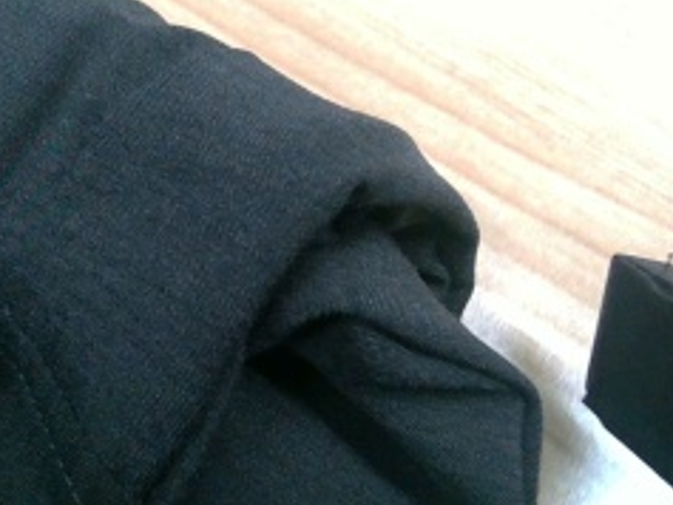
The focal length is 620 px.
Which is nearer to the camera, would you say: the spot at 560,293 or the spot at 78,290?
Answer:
The spot at 78,290.
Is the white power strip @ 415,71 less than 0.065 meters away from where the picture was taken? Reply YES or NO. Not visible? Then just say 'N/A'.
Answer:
N/A
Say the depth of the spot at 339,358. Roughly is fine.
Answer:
Approximately 0.09 meters.
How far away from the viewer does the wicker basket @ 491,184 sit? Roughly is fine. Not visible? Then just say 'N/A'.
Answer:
N/A
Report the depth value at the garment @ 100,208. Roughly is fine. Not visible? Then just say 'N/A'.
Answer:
Approximately 0.09 meters.
